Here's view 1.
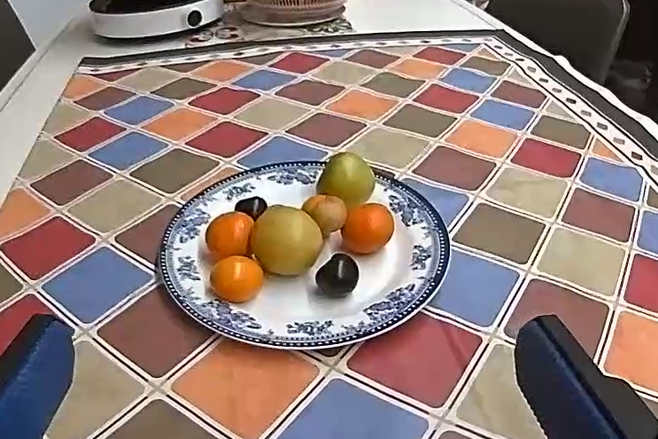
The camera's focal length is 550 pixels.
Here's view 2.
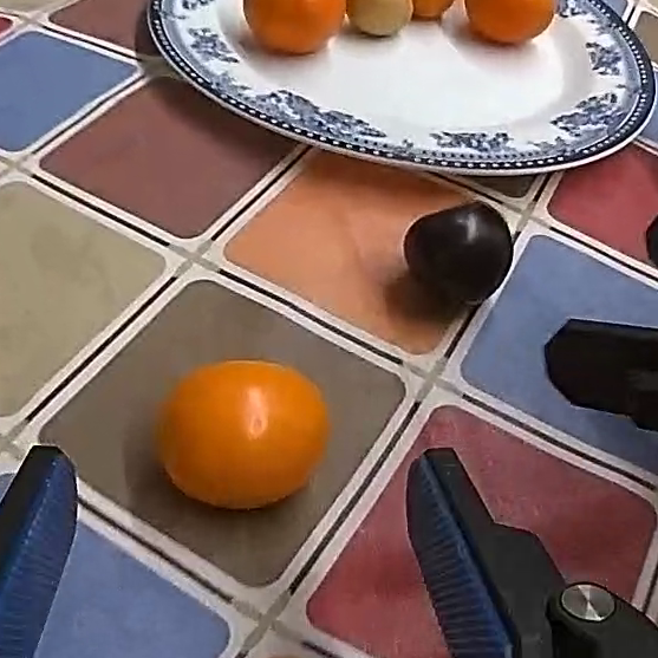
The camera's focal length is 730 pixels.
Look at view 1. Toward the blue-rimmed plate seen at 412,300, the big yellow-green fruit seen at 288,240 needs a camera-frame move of 8.3 cm right, 3.9 cm down and 2.0 cm back.
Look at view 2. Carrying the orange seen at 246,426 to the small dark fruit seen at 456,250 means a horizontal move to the right in the frame.
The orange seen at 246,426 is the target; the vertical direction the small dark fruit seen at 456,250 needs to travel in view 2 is down.
